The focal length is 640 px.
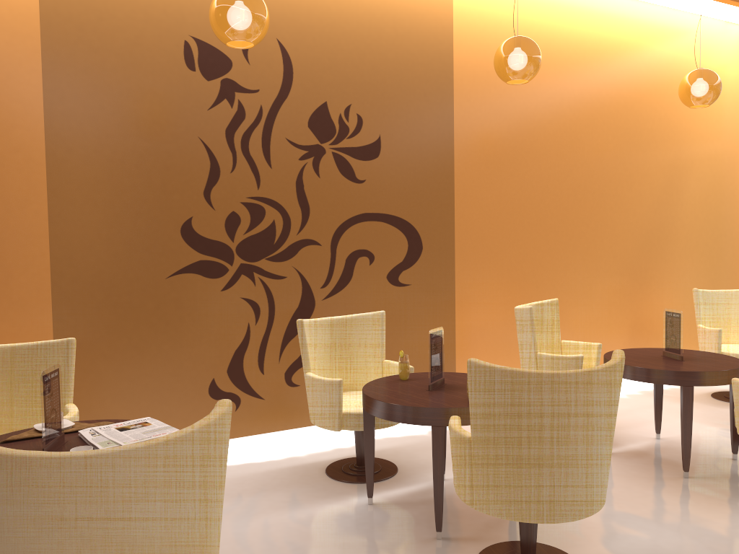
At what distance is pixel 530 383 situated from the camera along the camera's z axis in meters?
2.51

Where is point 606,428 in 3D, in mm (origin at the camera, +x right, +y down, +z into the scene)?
(978, 627, 2641)

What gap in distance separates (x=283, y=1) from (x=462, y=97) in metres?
1.69

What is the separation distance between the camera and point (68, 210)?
406cm

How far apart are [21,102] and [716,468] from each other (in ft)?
16.3

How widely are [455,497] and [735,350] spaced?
11.8 feet

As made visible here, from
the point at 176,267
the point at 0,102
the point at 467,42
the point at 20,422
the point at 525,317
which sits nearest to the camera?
the point at 20,422

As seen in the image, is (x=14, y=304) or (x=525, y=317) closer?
(x=14, y=304)

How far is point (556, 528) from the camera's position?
3.33 meters

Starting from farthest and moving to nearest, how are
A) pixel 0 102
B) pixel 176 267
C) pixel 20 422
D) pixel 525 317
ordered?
pixel 525 317 → pixel 176 267 → pixel 0 102 → pixel 20 422

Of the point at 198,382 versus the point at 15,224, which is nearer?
the point at 15,224

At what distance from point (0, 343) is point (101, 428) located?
1.59 metres

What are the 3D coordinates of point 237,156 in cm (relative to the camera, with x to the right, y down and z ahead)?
(-94, -86, 455)

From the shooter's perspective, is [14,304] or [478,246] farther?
[478,246]

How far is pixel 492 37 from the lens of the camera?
5561 mm

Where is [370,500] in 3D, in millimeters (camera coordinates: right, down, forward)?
(6, 1279, 3664)

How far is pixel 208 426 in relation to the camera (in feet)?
6.00

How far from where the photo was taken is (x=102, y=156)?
4.13 meters

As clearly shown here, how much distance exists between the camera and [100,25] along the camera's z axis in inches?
161

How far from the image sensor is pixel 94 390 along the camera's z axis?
4.17 meters

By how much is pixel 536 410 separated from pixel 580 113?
4.34 metres

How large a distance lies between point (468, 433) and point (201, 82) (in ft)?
10.0

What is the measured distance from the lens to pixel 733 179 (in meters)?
7.23
